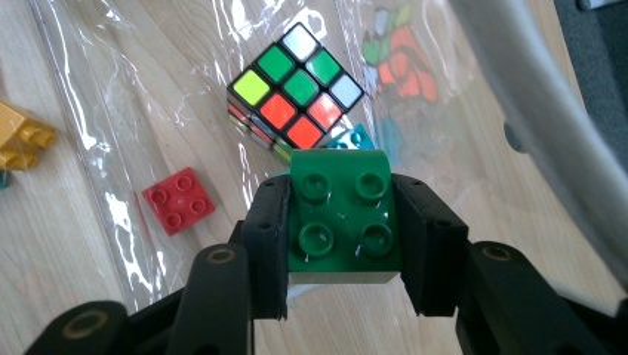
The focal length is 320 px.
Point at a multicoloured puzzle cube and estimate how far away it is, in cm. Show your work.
Position in the image: (296, 85)
Edge pixels: (256, 61), (327, 132)
Size in the image = √((327 - 256)² + (132 - 61)²) = 100 px
Actual size ≈ 5.3 cm
Depth = focal length × actual size / size in the image = 320 × 5.3 / 100 = 17.0 cm
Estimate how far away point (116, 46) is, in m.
0.202
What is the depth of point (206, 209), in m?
0.198
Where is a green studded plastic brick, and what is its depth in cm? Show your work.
Position in the image: (342, 219)
Edge pixels: (345, 150), (345, 271)
Size in the image = 271 - 150 = 121 px
Actual size ≈ 3.7 cm
Depth = focal length × actual size / size in the image = 320 × 3.7 / 121 = 9.8 cm
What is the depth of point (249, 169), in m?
0.225
